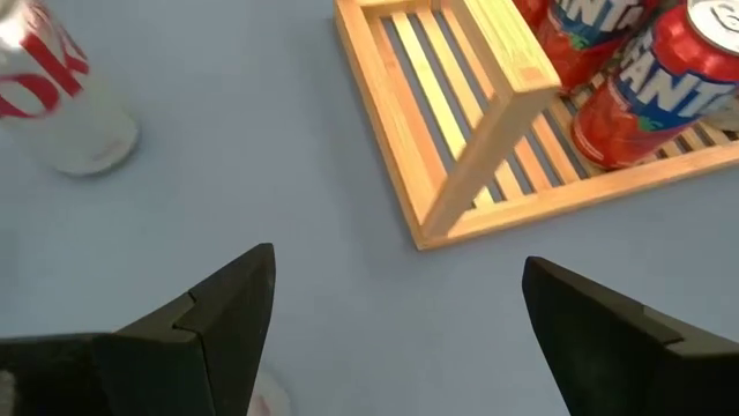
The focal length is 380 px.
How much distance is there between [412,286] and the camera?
0.833 feet

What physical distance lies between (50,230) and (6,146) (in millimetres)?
84

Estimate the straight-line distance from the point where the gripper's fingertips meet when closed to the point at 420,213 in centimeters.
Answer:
14.2

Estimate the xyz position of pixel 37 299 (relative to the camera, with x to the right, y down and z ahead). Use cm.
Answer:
(-20.9, 5.7, 23.0)

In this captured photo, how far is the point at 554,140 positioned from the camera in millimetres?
308

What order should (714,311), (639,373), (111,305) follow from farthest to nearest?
(714,311) > (111,305) > (639,373)

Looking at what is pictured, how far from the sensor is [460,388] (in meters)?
0.23

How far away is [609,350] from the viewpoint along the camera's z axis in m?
0.08

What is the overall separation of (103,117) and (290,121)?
4.96 inches

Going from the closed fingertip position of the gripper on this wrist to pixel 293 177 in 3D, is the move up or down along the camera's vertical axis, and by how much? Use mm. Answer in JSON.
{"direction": "up", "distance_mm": 42}

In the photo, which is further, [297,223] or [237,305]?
[297,223]

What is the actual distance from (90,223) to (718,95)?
40.9 centimetres

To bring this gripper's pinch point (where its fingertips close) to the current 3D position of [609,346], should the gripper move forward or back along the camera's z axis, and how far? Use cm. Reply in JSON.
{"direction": "back", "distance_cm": 3.3}

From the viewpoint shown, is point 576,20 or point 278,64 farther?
point 278,64

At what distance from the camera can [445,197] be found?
198 mm

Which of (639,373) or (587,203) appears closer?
(639,373)

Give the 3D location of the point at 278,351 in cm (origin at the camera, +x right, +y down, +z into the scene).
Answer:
(-5.8, 8.8, 22.9)

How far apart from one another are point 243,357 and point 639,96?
27.9cm

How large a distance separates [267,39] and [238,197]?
0.531 feet

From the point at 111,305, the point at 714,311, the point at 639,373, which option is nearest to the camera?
the point at 639,373

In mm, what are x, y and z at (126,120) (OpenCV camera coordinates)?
(-178, -63, 266)

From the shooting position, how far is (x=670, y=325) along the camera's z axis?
7.1 cm

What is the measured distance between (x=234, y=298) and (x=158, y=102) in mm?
291

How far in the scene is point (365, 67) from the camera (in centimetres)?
29.9

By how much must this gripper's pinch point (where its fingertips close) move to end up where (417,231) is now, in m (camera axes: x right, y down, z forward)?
(0.019, -0.003, 0.146)

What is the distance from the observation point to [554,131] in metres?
0.32

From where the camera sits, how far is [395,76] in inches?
12.86
